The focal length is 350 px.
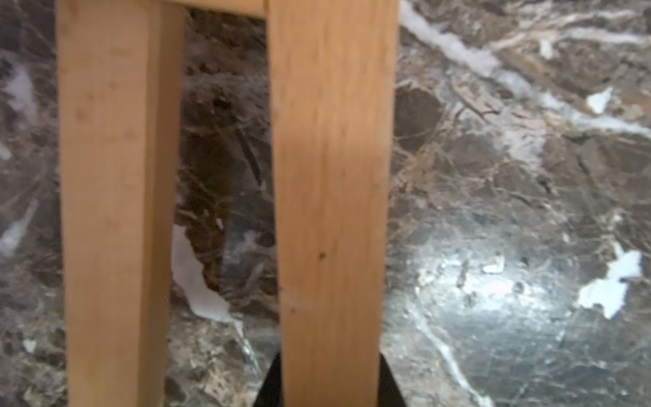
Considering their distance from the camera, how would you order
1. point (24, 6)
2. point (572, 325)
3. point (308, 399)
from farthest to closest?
1. point (572, 325)
2. point (24, 6)
3. point (308, 399)

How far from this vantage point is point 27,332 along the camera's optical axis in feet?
0.414

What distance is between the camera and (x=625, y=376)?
4.76 inches

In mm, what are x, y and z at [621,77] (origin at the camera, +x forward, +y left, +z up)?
(92, -81, 32)

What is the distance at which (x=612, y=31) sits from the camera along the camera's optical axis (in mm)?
89

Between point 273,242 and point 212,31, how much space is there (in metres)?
0.060

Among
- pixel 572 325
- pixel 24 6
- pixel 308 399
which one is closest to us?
pixel 308 399

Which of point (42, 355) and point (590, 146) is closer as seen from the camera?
point (590, 146)

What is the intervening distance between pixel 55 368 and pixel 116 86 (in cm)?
11.5

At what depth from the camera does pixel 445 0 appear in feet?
0.289

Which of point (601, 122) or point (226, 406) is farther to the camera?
point (226, 406)

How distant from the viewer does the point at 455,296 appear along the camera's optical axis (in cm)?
11.5

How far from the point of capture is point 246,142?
0.102 m

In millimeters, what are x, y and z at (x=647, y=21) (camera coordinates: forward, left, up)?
(88, -85, 45)

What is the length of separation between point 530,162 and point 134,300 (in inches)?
4.26

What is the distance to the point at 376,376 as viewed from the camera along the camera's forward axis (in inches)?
2.70

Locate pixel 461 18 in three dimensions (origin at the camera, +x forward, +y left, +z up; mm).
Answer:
(89, -36, 46)

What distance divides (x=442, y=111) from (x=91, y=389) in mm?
112

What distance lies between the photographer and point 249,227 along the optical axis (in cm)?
11.0

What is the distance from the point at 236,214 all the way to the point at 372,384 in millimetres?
61

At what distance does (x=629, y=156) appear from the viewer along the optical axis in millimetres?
99

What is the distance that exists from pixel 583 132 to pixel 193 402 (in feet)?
0.493

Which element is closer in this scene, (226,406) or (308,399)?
(308,399)
